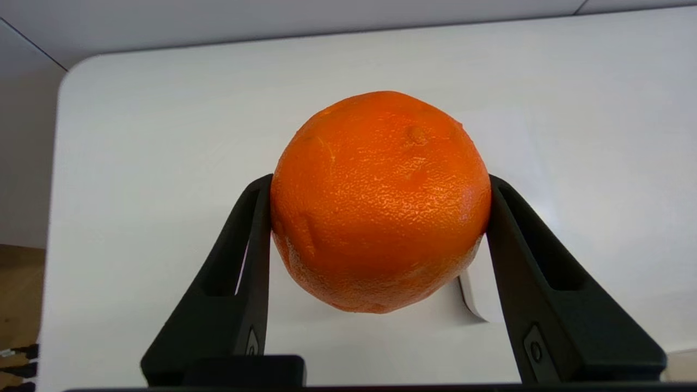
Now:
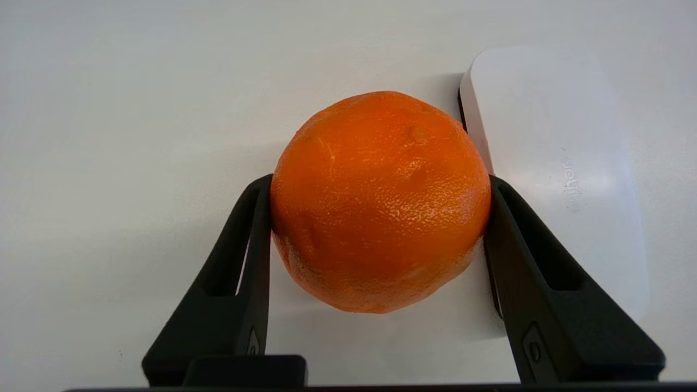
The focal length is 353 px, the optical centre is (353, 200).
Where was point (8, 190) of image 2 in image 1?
[113, 219]
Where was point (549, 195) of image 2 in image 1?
hidden
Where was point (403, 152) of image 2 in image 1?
moved
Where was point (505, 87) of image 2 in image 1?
hidden
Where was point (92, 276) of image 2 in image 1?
[166, 279]
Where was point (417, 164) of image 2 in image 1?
moved
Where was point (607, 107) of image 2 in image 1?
[530, 150]
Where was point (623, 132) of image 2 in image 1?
[554, 168]
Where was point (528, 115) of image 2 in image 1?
hidden
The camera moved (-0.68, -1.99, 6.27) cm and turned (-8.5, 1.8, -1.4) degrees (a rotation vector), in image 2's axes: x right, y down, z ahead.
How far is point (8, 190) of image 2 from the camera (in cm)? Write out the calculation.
Match in image 1: (113, 219)
Lens distortion: small
Corrected for the turn = (113, 219) rotated by (8.5, -1.8, 1.4) degrees = (96, 160)
Disparity in x = 96 − 8 = 88 px
Pixels from centre = 96 − 353 = -257 px
Depth = (focal length × move right − pixels from centre × move ahead) / disparity = (353 × (-0.68) − (-257) × 6.27) / 88 = (-240.04 − (-1611.39)) / 88 = 1371.35 / 88 = 15.6 cm
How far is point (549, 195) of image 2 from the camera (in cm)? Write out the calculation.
Match in image 1: hidden, so can't triangulate
Depth ≈ 14.6 cm
